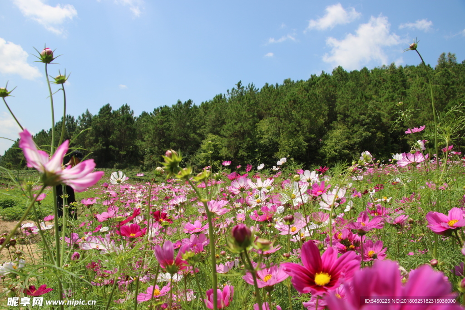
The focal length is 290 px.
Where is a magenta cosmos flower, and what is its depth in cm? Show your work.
Pixel: (55, 163)
Endpoints: (19, 145), (94, 183)
Apparent size = sqrt((94 - 19)^2 + (183 - 145)^2) = 84 px
True size ≈ 7.0 cm
Depth = focal length * true size / apparent size = 290 * 7.0 / 84 = 24.2 cm
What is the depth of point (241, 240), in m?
0.234
